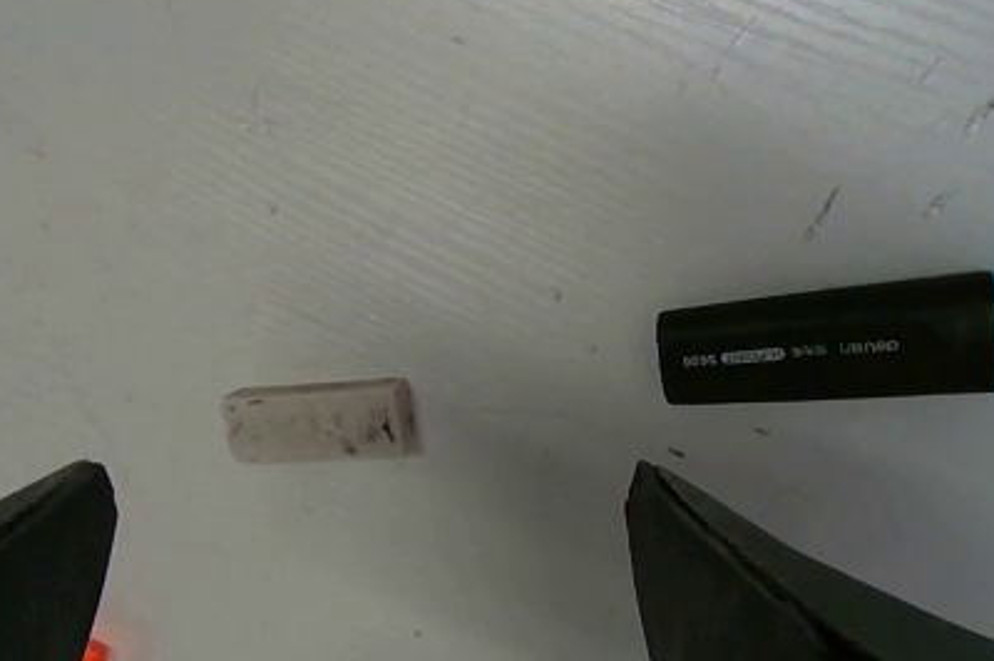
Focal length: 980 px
Tell me the sideways distance I'd have to cover to line up with the grey eraser @ (306, 423).
(A) right by 2 centimetres
(B) left by 2 centimetres
B

Figure out whether the blue-capped highlighter @ (975, 331) lies left or right of the hand.
(A) right
(B) left
A

How much distance separates the camera from the grey eraser @ (306, 423)?
(A) 27 centimetres
(B) 10 centimetres
(C) 6 centimetres
(D) 17 centimetres
A

Along the gripper's pointing direction, would the blue-capped highlighter @ (975, 331) lie beyond a 15 centimetres advance?
(A) Yes
(B) No
B

